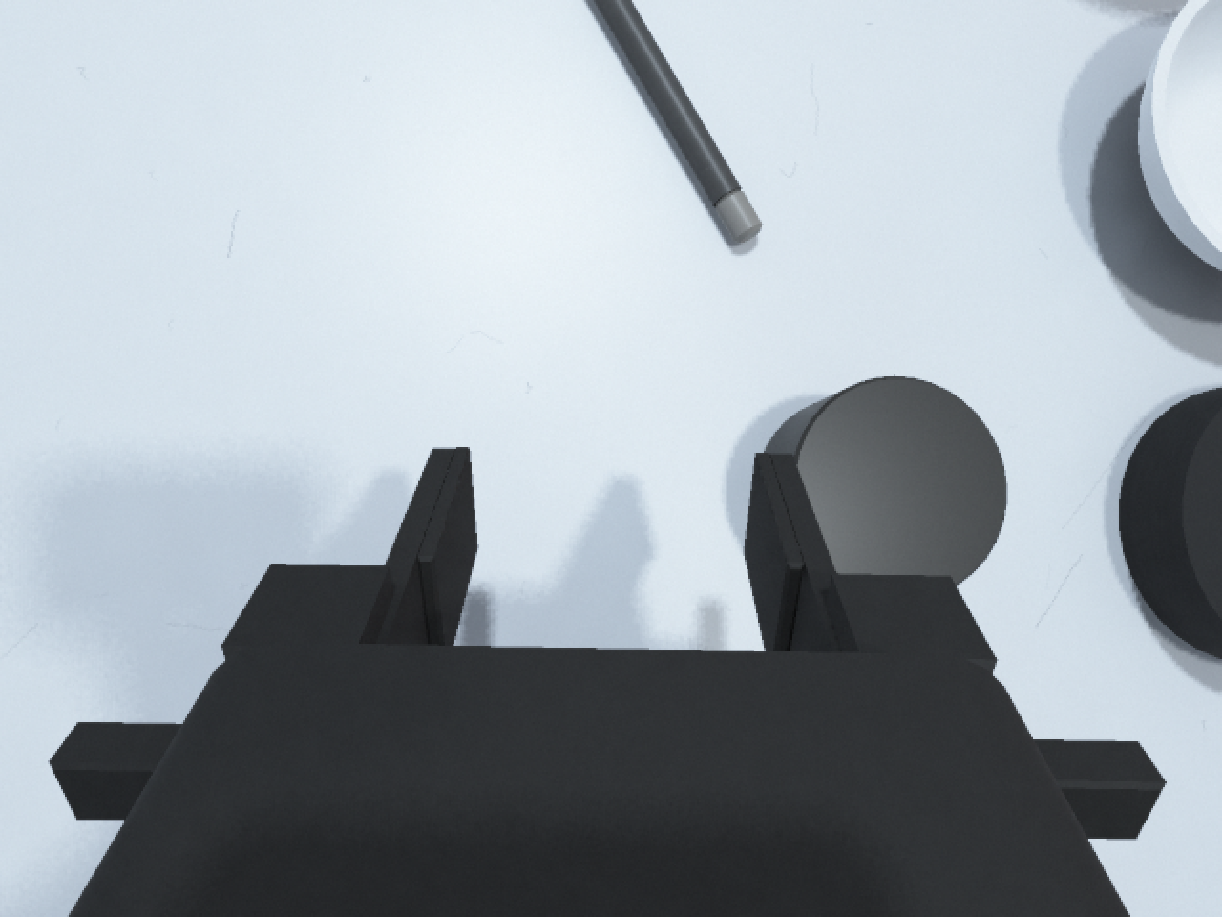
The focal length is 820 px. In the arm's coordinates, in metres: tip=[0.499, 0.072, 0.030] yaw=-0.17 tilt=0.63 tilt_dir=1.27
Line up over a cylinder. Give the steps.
Cylinder: pixel (898, 478)
Spot straight below the gripper: (589, 511)
Gap right in the image ≈ 0.059 m
Gap up in the image ≈ 0.007 m
Image right, in the arm's axes = (cos(yaw), sin(yaw)) = (cos(-0.17), sin(-0.17)) = (0.986, -0.169)
Image up, in the arm's axes = (-sin(yaw), cos(yaw)) = (0.169, 0.986)
Move = gap right × image right + gap up × image up = 0.059 × (0.986, -0.169) + 0.007 × (0.169, 0.986) = (0.059, -0.003) m
Target = tip + move = (0.499, 0.072) + (0.059, -0.003) = (0.558, 0.069) m
Distance to move = √(0.059² + (-0.003)²) = 0.059 m
Lined up already (within 0.02 m)? 0.059 ≥ 0.02, so no
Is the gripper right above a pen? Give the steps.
Pen: pixel (680, 119)
Spot straight below the gripper: (589, 511)
Gap right in the image ≈ 0.018 m
Gap up in the image ≈ 0.087 m
Image right, in the arm's axes = (cos(yaw), sin(yaw)) = (cos(-0.17), sin(-0.17)) = (0.986, -0.169)
Image up, in the arm's axes = (-sin(yaw), cos(yaw)) = (0.169, 0.986)
Move = gap right × image right + gap up × image up = 0.018 × (0.986, -0.169) + 0.087 × (0.169, 0.986) = (0.032, 0.083) m
Target = tip + move = (0.499, 0.072) + (0.032, 0.083) = (0.531, 0.155) m
Distance to move = √(0.032² + 0.083²) = 0.089 m
Lined up (within 0.02 m)? 0.089 ≥ 0.02, so no
